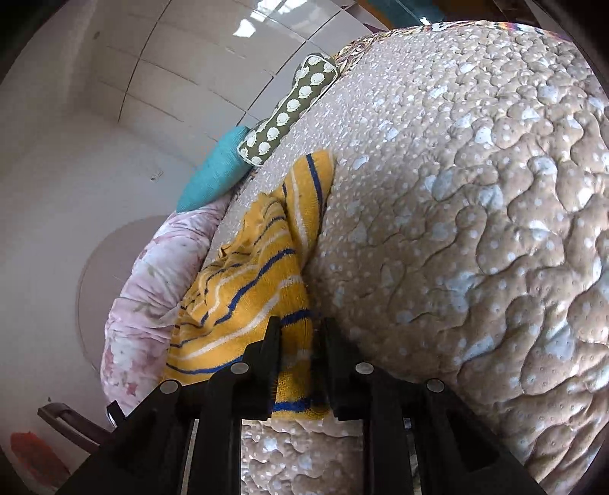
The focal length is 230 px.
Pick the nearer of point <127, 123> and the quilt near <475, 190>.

the quilt near <475, 190>

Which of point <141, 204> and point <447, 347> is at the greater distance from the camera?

point <141, 204>

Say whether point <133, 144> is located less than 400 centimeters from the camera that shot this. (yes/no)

yes

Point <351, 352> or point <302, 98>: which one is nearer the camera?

point <351, 352>

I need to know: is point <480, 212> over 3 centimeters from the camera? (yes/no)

yes

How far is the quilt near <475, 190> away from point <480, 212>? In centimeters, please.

1.4 centimeters

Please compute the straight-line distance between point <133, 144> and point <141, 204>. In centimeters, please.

81.0 centimeters

